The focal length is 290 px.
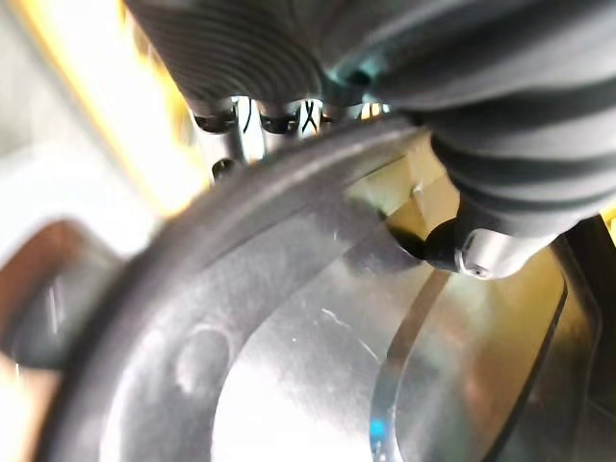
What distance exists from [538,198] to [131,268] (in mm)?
95

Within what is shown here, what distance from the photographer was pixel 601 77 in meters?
0.044

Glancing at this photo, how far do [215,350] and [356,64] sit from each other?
0.078 meters

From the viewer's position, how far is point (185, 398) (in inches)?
2.58

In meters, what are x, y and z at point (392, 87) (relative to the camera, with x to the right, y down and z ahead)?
(0.017, -0.035, 0.065)

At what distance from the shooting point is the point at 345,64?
71 mm

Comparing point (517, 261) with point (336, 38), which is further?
point (517, 261)

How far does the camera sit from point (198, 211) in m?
0.068

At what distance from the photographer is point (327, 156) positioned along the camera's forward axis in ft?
0.213

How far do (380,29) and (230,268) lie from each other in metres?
0.062

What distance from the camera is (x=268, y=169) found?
0.212 ft

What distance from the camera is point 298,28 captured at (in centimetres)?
7.7

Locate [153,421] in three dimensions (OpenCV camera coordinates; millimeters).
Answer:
(-35, 39, 63)

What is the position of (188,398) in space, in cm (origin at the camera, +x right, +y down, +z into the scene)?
(-3.0, 3.6, 6.7)

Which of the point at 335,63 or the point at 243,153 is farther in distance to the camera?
the point at 243,153

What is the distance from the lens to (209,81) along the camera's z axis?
101 millimetres

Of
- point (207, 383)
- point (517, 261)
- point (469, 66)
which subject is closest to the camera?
point (469, 66)

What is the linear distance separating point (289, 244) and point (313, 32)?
0.057m

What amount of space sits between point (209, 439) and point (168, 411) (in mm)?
49

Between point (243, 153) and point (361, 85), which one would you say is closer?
point (361, 85)

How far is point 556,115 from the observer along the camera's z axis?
0.049 m

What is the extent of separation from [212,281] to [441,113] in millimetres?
64

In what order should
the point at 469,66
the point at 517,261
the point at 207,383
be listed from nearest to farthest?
the point at 469,66, the point at 207,383, the point at 517,261
